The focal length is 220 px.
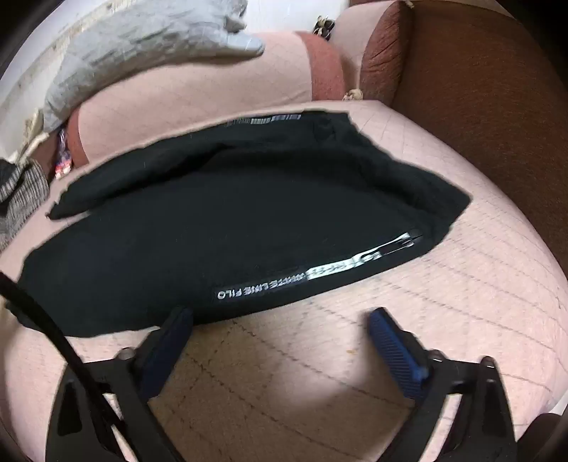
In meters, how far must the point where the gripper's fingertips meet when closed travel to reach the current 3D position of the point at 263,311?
0.035

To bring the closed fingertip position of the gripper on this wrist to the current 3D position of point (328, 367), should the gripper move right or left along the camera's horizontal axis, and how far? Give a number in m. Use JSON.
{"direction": "right", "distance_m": 0.030}

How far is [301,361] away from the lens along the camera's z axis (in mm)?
136

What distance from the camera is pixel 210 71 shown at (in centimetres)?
36.5

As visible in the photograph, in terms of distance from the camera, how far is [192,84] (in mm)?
374

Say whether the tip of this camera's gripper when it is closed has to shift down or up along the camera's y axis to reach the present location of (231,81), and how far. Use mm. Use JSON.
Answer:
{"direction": "up", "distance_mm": 419}

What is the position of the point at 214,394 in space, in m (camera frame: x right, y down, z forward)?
(-0.045, 0.100, 0.122)

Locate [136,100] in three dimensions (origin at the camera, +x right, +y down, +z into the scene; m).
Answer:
(-0.351, -0.357, 0.357)

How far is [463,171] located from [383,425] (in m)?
0.423

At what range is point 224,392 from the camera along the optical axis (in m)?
0.124

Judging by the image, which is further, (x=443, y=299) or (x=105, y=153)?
(x=105, y=153)

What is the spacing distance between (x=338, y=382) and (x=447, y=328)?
101mm

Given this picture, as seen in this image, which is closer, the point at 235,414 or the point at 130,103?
the point at 235,414

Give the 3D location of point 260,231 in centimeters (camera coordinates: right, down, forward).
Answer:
(-1.7, -1.4, 17.6)

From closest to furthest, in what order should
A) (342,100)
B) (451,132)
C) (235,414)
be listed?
(235,414) → (451,132) → (342,100)

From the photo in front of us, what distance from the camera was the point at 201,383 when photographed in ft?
0.417

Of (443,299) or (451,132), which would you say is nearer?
(443,299)

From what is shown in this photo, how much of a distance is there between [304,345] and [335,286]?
5.1 cm

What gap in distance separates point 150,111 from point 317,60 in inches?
16.88

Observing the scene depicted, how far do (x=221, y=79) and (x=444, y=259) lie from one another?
53.8 centimetres

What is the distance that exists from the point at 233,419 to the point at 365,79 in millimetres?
693

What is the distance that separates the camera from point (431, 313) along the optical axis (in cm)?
14.5

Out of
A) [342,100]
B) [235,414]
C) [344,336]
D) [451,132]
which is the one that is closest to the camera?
[235,414]

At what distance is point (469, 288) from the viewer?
15.4cm

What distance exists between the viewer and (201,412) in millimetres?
114

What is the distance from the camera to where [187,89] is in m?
0.379

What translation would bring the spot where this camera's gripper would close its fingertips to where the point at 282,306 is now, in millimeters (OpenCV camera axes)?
(0, 7, 32)
